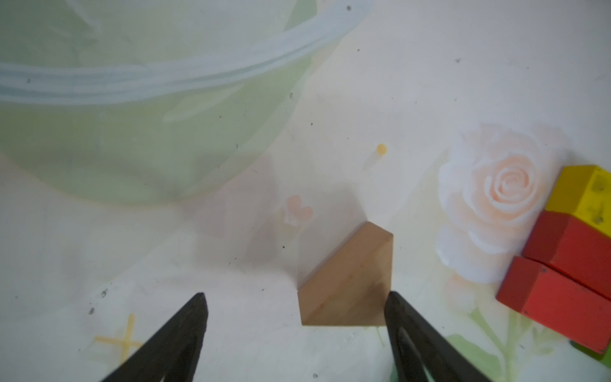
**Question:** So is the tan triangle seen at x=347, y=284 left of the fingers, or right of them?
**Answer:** Right

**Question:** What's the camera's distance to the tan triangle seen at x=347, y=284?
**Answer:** 101 mm

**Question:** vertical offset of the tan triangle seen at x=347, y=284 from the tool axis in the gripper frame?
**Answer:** Up 3 mm

